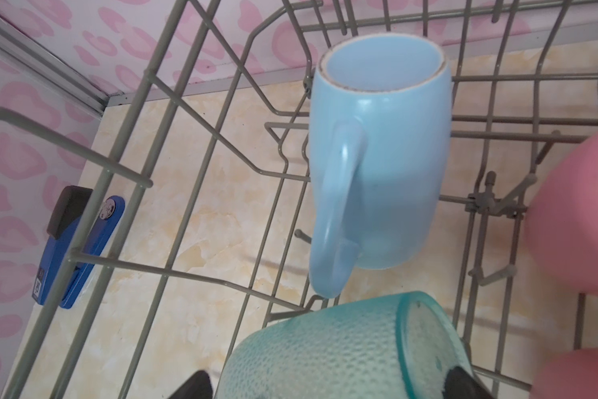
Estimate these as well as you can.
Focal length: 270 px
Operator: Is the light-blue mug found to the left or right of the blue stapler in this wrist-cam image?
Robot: right
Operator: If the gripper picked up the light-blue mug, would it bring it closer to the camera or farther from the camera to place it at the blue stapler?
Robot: farther
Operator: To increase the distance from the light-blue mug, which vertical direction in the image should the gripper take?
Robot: down
